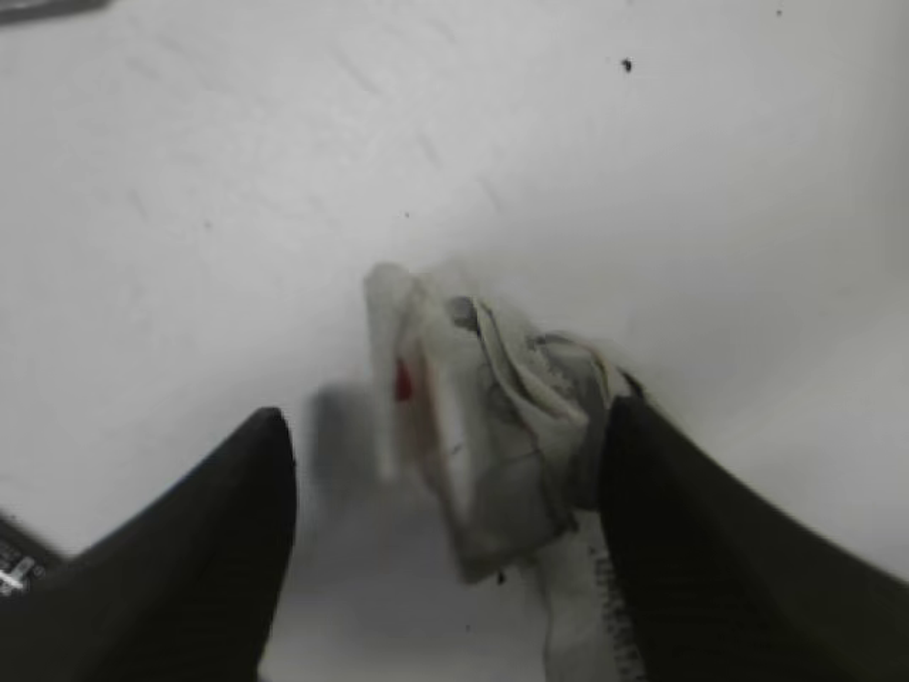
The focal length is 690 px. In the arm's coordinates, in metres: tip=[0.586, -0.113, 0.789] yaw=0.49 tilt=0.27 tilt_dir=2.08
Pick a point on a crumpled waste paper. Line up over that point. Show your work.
Crumpled waste paper: at (497, 426)
Going straight down, the gripper lands at: (452, 461)
Error right in the image ≈ 0.007 m
Error up in the image ≈ 0.007 m
Image right, in the arm's axes = (cos(yaw), sin(yaw)) = (cos(0.49), sin(0.49)) = (0.882, 0.471)
Image up, in the arm's axes = (-sin(yaw), cos(yaw)) = (-0.471, 0.882)
Move = error right × image right + error up × image up = 0.007 × (0.882, 0.471) + 0.007 × (-0.471, 0.882) = (0.003, 0.009) m
Goal = tip + move = (0.586, -0.113) + (0.003, 0.009) = (0.589, -0.104) m
Length of the move = √(0.003² + 0.009²) = 0.009 m
Already lined up (within 0.02 m)? 0.009 < 0.02, so yes
